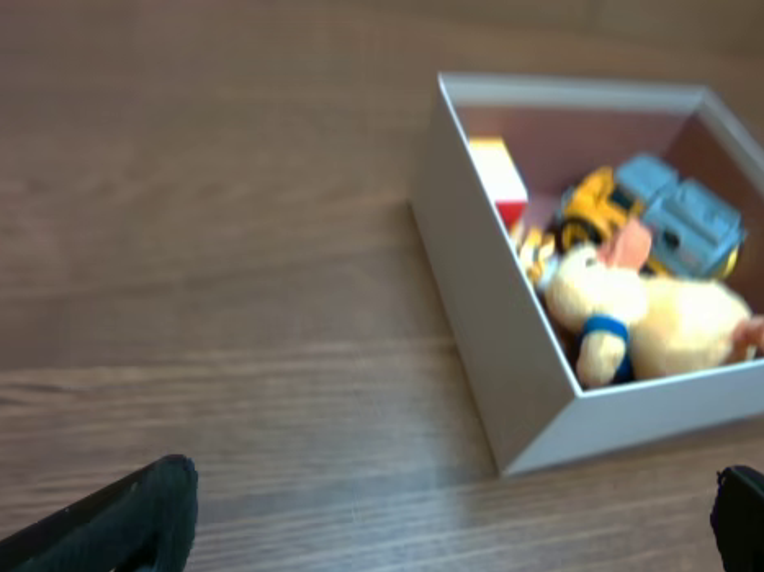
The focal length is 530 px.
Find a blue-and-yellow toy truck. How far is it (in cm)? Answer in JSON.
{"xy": [691, 219], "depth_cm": 30.0}
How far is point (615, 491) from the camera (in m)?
0.269
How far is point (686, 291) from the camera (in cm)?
27.8
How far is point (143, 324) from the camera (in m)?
0.261
